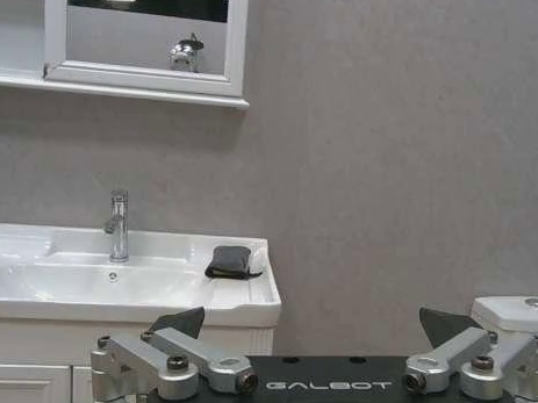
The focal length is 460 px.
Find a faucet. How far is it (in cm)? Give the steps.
Pixel: (116, 225)
Opposite edges: (115, 191), (116, 261)
Apparent span = sqrt((116 - 115)^2 + (261 - 191)^2) = 70 px
True span: about 19.7 cm
Distance from the camera = focal length * true span / apparent span = 460 * 19.7 / 70 = 129.5 cm
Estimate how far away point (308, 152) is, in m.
1.35
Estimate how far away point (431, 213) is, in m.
1.44
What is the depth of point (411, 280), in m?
1.46
